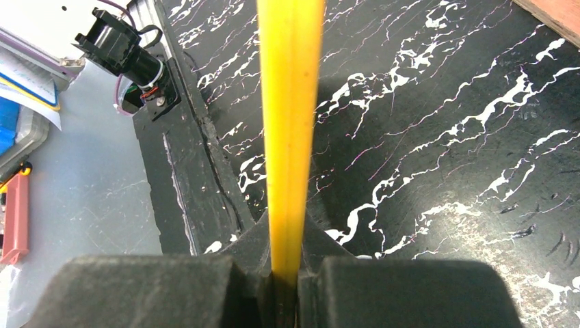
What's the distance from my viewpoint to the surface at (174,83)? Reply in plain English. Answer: The surface at (174,83) sits 0.55 meters from the camera.
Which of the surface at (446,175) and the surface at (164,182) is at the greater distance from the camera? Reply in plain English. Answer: In terms of distance to the camera, between the surface at (446,175) and the surface at (164,182) the larger belongs to the surface at (164,182).
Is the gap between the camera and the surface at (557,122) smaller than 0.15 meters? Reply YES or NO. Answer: NO
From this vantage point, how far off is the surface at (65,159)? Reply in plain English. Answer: The distance between the lens and the surface at (65,159) is 0.64 meters.
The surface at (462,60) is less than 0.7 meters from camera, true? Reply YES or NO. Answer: YES
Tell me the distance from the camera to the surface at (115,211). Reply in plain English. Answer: From the lens, the surface at (115,211) is about 0.50 meters away.
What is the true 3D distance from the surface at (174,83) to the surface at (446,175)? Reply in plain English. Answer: As the crow flies, the surface at (174,83) to the surface at (446,175) is 0.48 meters.
